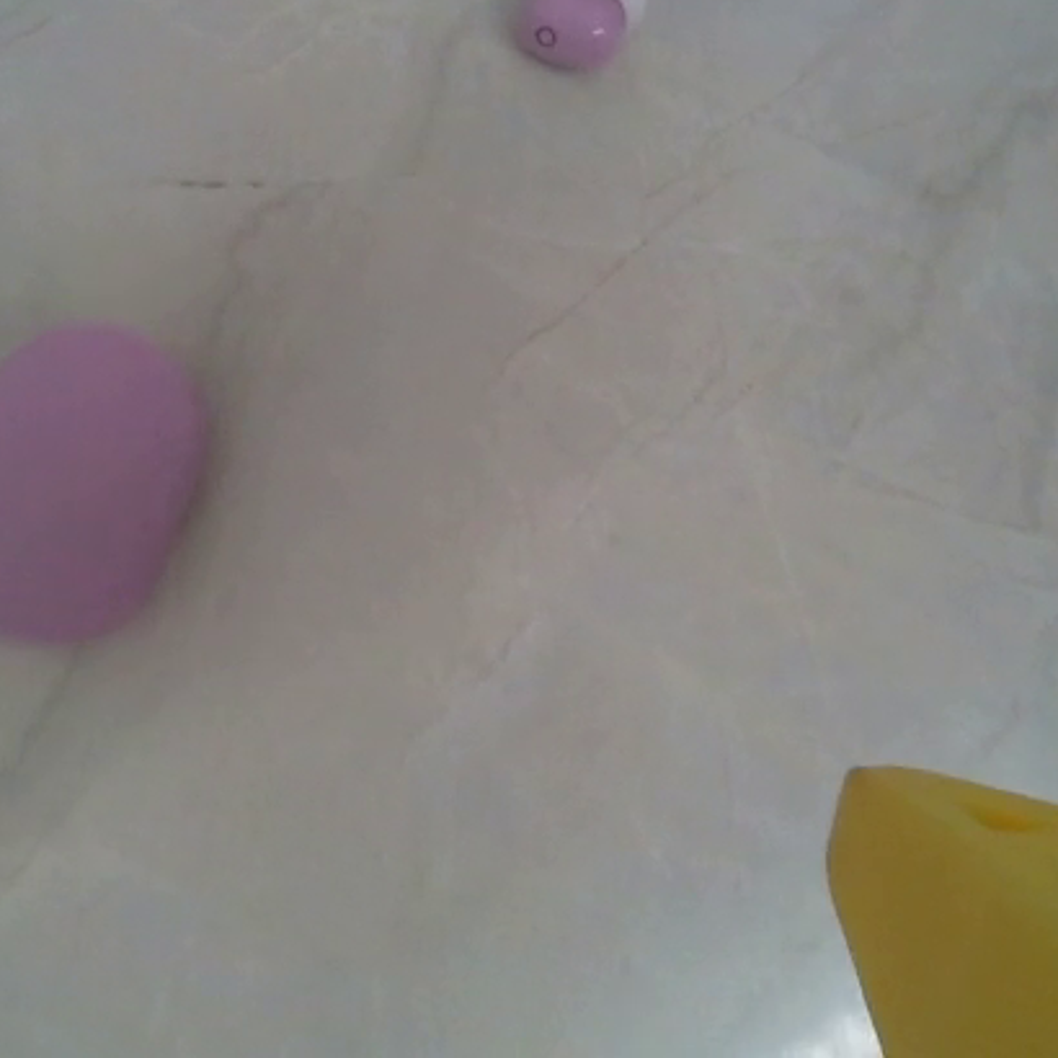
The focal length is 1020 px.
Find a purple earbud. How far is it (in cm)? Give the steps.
Position in the image: (571, 24)
Edges: (517, 23), (638, 23)
Size in pixels = 638 − 517 = 121 px
Actual size ≈ 2.6 cm
Distance from the camera = focal length × actual size ÷ size in pixels = 1020 × 2.6 ÷ 121 = 21.9 cm
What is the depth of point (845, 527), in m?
0.203
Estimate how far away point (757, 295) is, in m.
0.210
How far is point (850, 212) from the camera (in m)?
0.213
